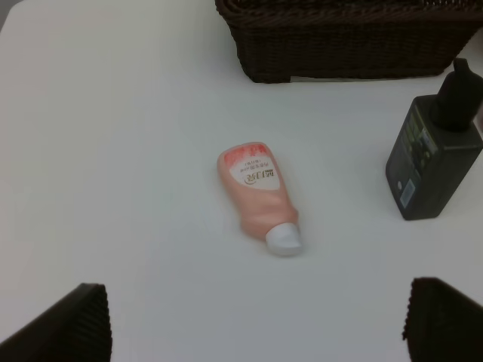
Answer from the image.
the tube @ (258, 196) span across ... 1.9 inches
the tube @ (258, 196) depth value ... 15.7 inches
